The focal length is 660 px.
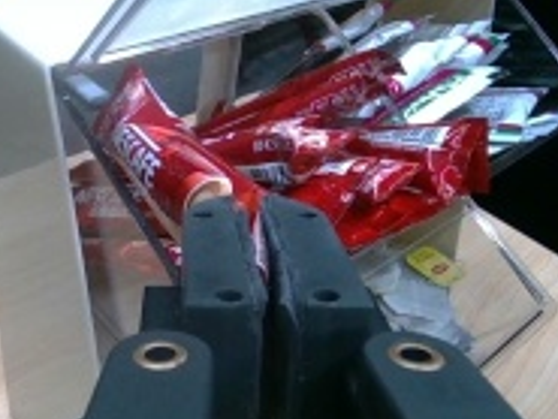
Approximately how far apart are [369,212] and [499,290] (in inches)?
8.68

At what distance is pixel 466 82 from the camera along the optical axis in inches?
11.80

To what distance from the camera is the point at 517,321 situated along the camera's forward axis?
1.304 ft

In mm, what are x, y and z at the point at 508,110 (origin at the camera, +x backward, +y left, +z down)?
(-320, -104, -46)

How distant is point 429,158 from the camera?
0.231 meters

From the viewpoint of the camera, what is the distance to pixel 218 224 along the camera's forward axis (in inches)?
3.80

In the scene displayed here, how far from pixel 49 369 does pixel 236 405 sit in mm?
225

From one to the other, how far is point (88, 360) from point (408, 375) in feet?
0.635

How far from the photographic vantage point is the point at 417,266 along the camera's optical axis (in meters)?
0.420

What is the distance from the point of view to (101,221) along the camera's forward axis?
0.214 meters

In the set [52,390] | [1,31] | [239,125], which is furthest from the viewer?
[52,390]

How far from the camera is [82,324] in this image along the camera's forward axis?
23.2 cm

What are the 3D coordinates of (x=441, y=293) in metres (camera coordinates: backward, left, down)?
(-0.407, -0.095, 0.050)

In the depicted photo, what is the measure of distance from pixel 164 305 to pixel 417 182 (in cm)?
16.0

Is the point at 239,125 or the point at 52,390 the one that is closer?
the point at 239,125

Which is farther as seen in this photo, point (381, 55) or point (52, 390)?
point (52, 390)

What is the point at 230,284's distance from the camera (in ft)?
0.266
